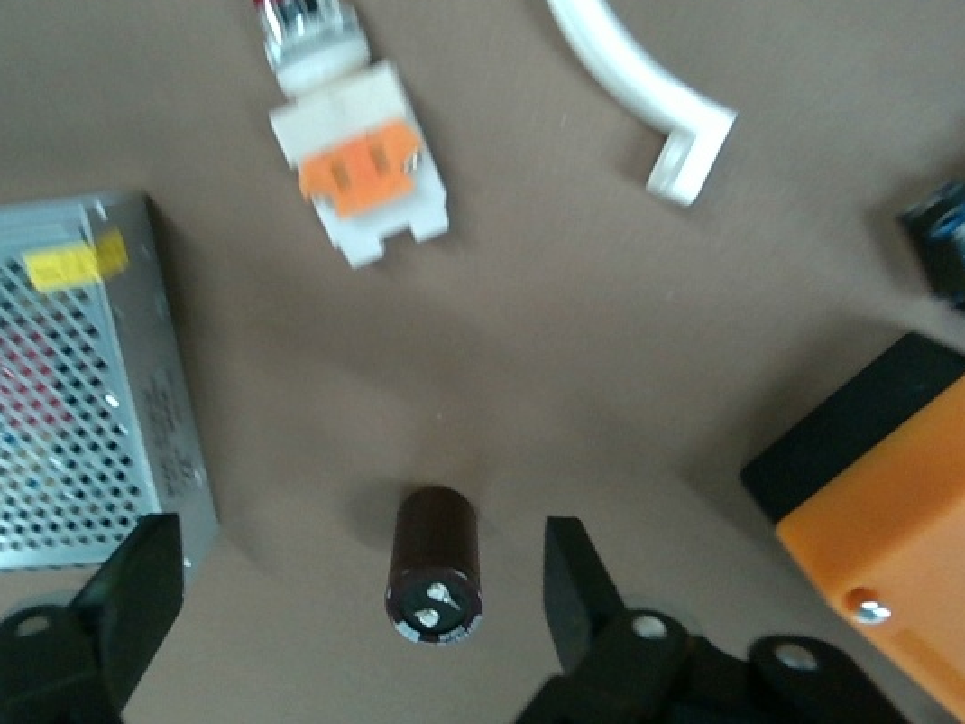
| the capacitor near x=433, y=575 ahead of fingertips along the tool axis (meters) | 0.04 |
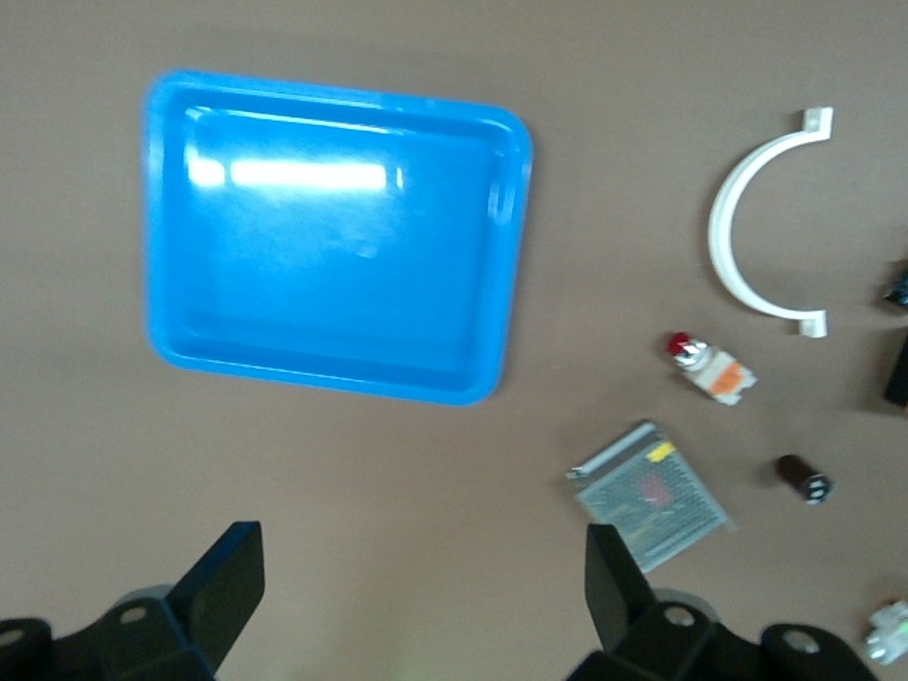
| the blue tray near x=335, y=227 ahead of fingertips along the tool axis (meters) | 0.36 |
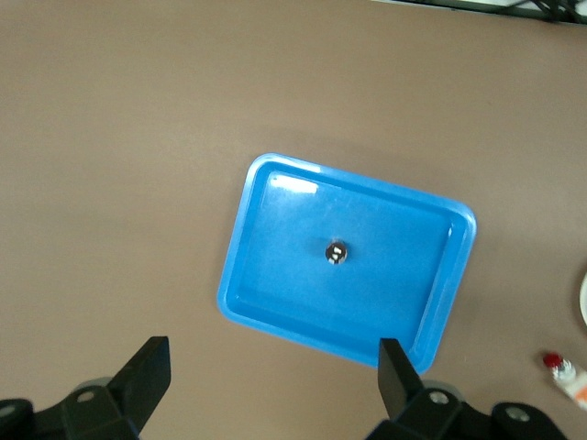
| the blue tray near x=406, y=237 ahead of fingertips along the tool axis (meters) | 0.37 |
